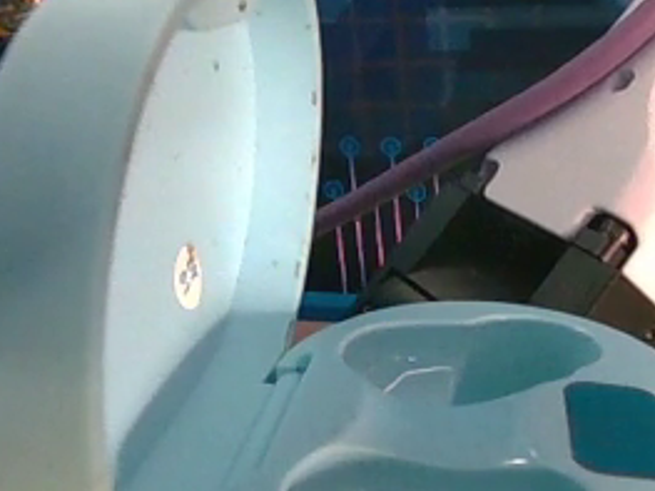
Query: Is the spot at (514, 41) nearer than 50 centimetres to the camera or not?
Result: no
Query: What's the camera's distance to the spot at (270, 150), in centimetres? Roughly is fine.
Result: 9 centimetres
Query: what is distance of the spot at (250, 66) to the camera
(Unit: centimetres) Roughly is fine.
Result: 9 centimetres
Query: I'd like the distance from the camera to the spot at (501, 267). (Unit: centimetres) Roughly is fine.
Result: 20 centimetres
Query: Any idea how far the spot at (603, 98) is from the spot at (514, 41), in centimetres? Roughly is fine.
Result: 55 centimetres
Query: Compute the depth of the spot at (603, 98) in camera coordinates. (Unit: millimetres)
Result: 201 millimetres
